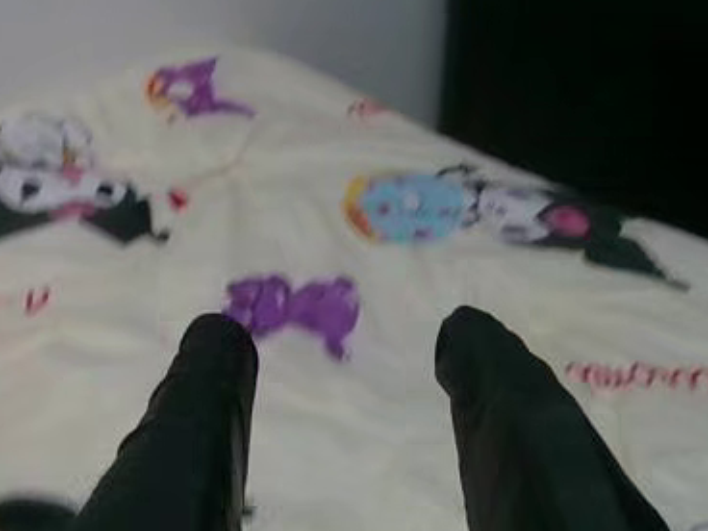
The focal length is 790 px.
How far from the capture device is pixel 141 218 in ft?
2.262

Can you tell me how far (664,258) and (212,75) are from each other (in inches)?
20.24

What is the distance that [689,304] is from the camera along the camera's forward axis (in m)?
0.642

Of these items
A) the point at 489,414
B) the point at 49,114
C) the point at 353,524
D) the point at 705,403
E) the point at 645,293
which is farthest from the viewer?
the point at 49,114

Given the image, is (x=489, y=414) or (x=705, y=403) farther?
(x=705, y=403)

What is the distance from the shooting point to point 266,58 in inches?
37.15

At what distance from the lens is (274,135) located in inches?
32.83

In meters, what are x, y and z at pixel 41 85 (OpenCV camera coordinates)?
(-0.344, -0.198, 0.833)

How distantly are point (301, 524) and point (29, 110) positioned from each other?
0.555m

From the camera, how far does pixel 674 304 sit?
25.20 inches

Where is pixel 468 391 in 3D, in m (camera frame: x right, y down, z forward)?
(0.014, 0.015, 0.098)

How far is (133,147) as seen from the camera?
789 millimetres

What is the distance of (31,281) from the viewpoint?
1.946 feet

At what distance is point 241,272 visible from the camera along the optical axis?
24.98 inches

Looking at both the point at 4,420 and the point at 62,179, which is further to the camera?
the point at 62,179

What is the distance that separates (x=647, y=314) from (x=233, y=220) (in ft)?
1.143

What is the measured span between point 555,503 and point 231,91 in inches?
33.49

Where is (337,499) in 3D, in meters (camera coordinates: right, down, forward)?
(-0.010, 0.135, 0.464)

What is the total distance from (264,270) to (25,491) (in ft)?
0.851

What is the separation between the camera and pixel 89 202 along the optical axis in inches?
27.75

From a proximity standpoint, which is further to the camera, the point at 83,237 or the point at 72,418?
the point at 83,237

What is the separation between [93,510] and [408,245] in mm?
620

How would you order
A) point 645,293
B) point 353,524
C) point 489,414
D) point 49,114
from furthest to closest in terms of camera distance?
1. point 49,114
2. point 645,293
3. point 353,524
4. point 489,414
